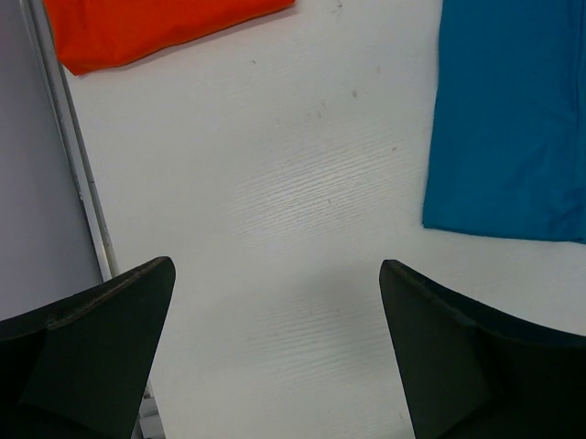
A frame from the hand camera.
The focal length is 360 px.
- gripper has to go right for the cloth @ x=98, y=34? Yes or no?
- no
- What's the approach distance from the fingertips to the cloth @ x=98, y=34?
- 11.1 inches in the pointing direction.
